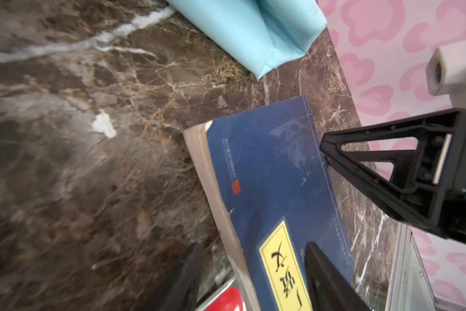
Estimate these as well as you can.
Give the end-effector-frame move to the light blue pouch located at (265, 23), all three parts.
Options: right by 0 inches, down by 4 inches and forward by 3 inches | right by 0 inches, up by 4 inches and forward by 3 inches
right by 0 inches, up by 4 inches and forward by 3 inches
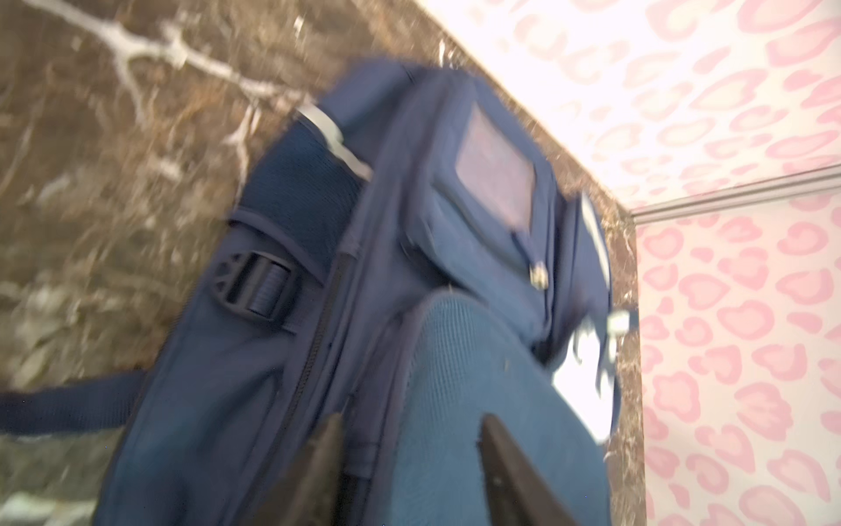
Give the end-effector-frame move to the bag located at (401, 294), all three parts. Roughly is fine.
Left by 0 inches, up by 0 inches and forward by 3 inches.
